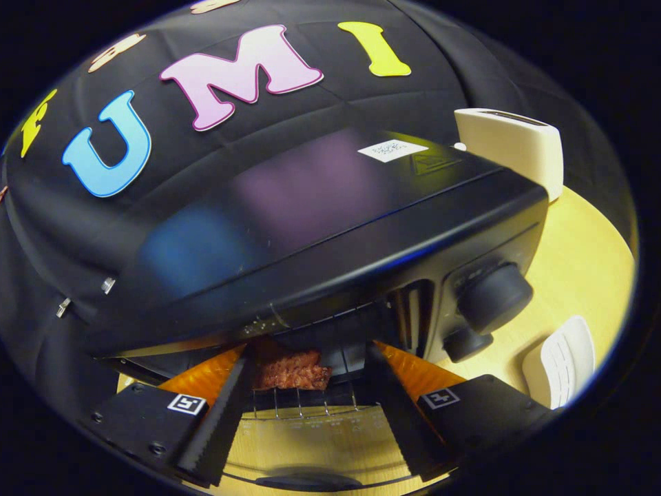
Find the depth of the spot at pixel 126,194. approx. 42.3 centimetres
camera to the spot at pixel 158,390 distance pls approx. 5.2 centimetres
Is the spot at pixel 368,102 nearer the camera than the spot at pixel 377,187 is? True or false? false
Need depth of the spot at pixel 401,164 from the camera. approx. 11.0 centimetres
How far would I have to move to get from the spot at pixel 158,390 to the spot at pixel 126,194 in a straight line? approx. 67.2 centimetres
How far back from the lens is the spot at pixel 362,153? approx. 14.2 centimetres
i need the depth for the spot at pixel 298,234 approx. 9.0 centimetres
Could you tell me how far apart the spot at pixel 401,164 and the spot at pixel 362,153 really are? approx. 4.2 centimetres
